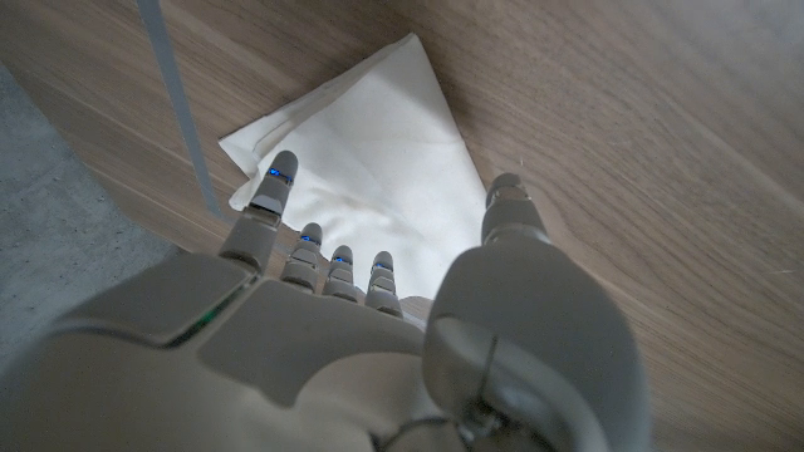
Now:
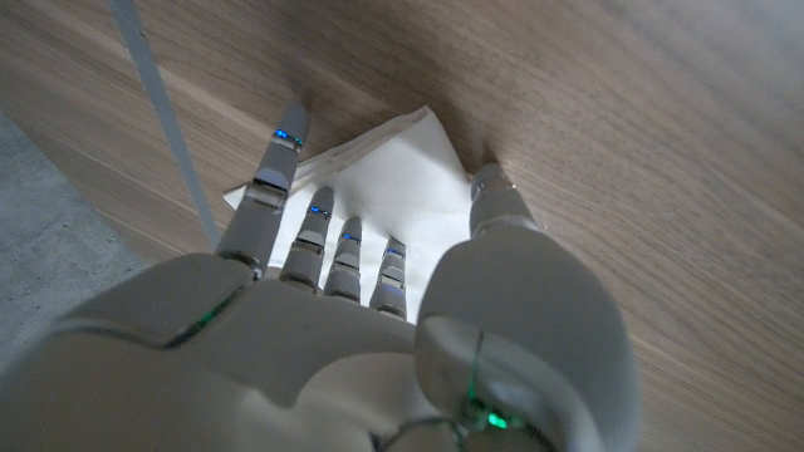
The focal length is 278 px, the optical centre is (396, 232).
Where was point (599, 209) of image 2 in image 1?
[568, 139]
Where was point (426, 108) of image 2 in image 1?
[412, 35]
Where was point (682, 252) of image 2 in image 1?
[639, 183]
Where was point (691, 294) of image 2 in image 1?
[647, 227]
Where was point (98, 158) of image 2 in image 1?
[90, 104]
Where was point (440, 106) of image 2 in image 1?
[425, 32]
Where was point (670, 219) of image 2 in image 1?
[628, 147]
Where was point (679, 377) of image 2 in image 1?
[638, 318]
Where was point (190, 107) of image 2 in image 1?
[187, 41]
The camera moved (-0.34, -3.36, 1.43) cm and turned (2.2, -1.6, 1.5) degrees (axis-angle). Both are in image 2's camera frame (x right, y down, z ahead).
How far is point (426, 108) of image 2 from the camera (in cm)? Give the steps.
Match in image 1: (412, 35)
Lens distortion: small, but non-square pixels can throw off triangulation
Depth by eye ≈ 13.0 cm
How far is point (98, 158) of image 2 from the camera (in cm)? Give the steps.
Match in image 1: (90, 104)
Lens distortion: small, but non-square pixels can throw off triangulation
Depth by eye ≈ 29.6 cm
